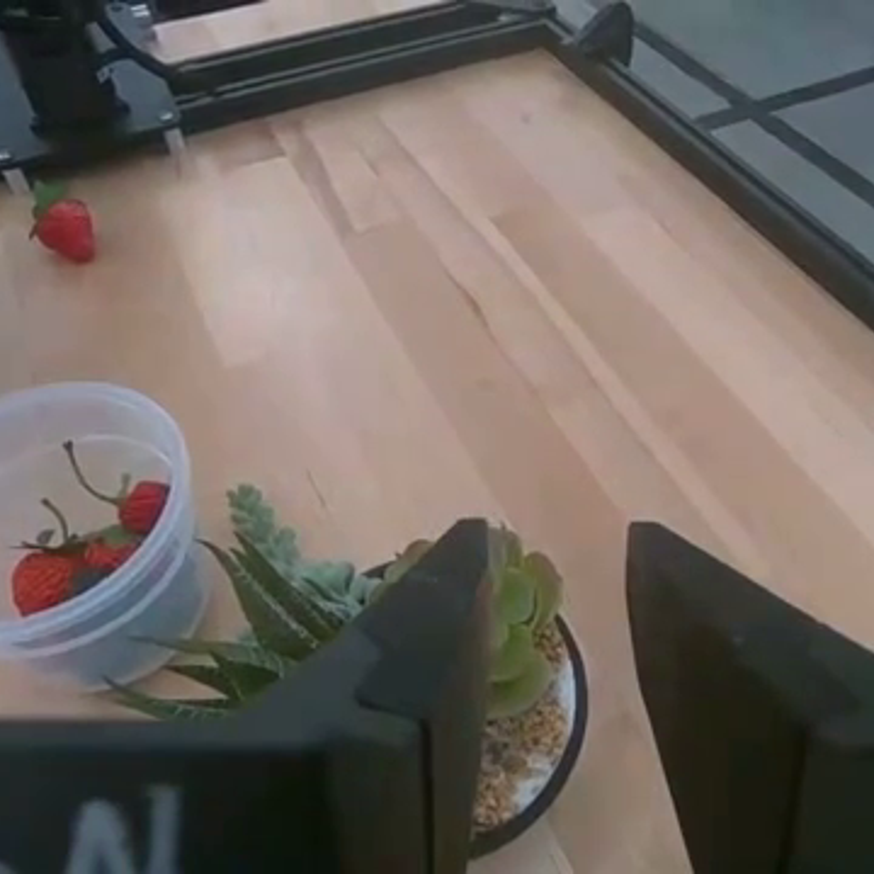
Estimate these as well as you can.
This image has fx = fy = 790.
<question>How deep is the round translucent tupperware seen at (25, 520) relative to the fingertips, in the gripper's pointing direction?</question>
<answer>It's 7.5 inches.</answer>
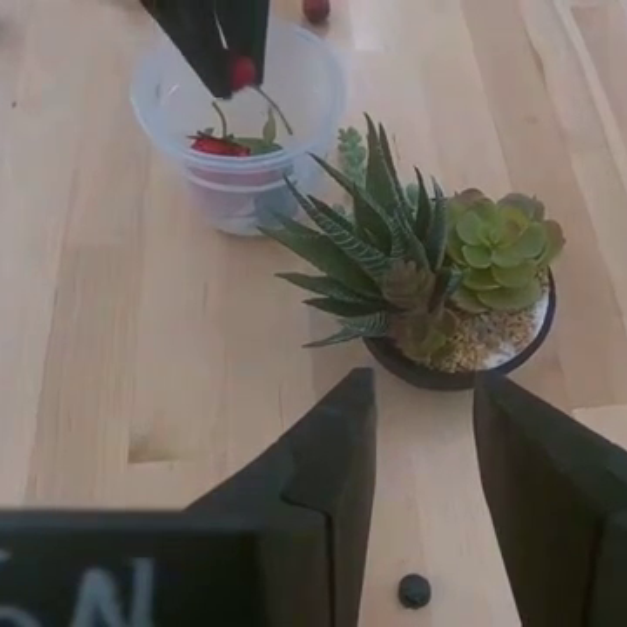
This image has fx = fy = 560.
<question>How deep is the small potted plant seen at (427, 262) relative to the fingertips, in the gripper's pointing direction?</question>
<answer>It's 5.3 inches.</answer>
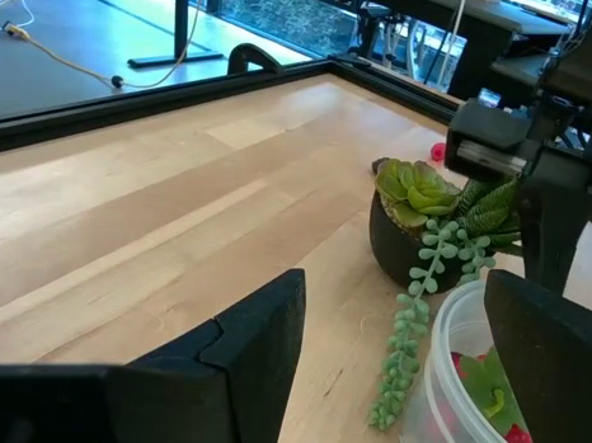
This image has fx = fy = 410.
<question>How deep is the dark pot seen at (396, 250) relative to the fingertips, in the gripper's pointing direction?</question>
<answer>It's 6.9 inches.</answer>
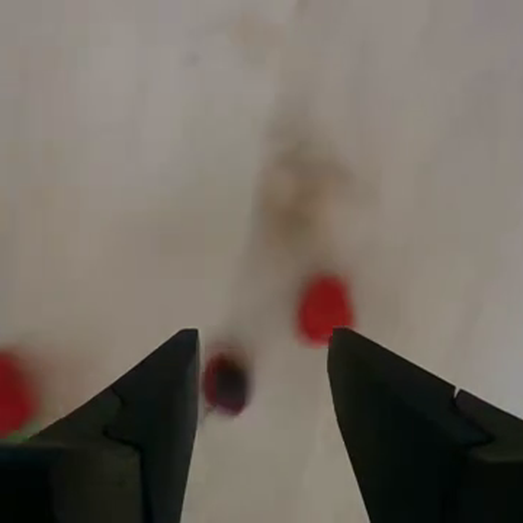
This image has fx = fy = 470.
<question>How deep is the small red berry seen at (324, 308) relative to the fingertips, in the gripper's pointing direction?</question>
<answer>It's 3.4 inches.</answer>
